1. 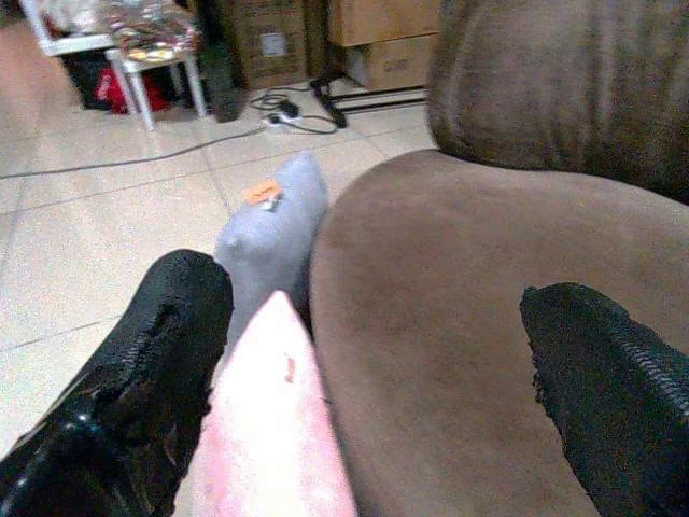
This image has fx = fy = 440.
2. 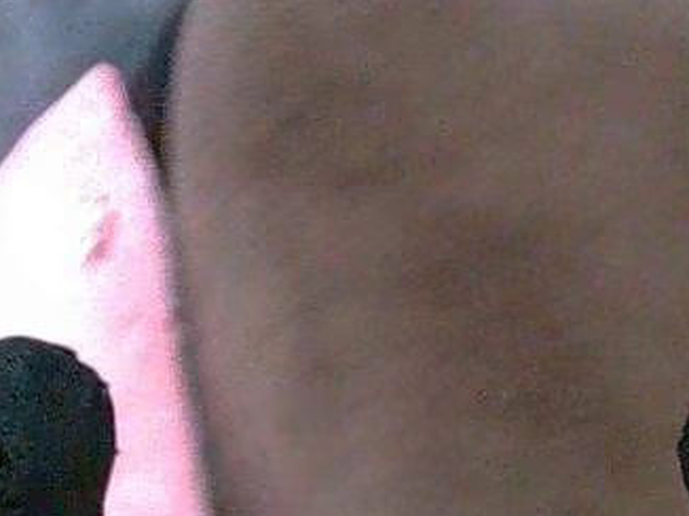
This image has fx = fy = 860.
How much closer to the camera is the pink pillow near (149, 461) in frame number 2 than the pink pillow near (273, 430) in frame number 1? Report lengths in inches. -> 2.2 inches
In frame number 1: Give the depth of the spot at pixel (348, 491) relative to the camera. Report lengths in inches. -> approximately 13.4 inches
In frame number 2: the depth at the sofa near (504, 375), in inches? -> approximately 11.0 inches
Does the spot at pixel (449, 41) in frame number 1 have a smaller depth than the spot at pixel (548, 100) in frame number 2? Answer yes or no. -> no
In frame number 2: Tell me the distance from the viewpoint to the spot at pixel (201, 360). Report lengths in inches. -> approximately 12.9 inches
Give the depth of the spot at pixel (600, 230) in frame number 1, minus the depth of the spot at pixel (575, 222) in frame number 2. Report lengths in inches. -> 6.1 inches
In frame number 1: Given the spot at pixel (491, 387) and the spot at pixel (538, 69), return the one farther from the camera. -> the spot at pixel (538, 69)
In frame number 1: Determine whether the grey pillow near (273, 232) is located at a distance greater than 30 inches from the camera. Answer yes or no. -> no
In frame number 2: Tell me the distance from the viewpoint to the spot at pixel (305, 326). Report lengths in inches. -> approximately 11.9 inches
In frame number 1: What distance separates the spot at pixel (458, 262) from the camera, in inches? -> approximately 16.8 inches
